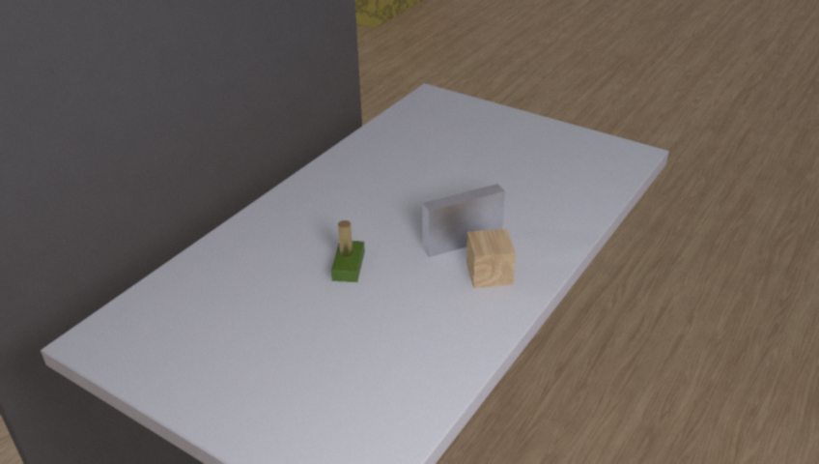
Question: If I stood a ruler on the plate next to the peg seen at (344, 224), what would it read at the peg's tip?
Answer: approx. 5.1 centimeters

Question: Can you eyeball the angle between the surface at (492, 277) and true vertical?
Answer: approx. 0 degrees

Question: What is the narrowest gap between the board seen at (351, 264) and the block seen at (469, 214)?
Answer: approx. 8.5 centimeters

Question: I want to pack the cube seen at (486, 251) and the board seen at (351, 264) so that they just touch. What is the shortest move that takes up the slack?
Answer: approx. 14.9 centimeters

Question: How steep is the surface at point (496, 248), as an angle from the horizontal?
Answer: approx. 1 degree

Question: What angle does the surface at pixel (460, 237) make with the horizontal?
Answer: approx. 90 degrees

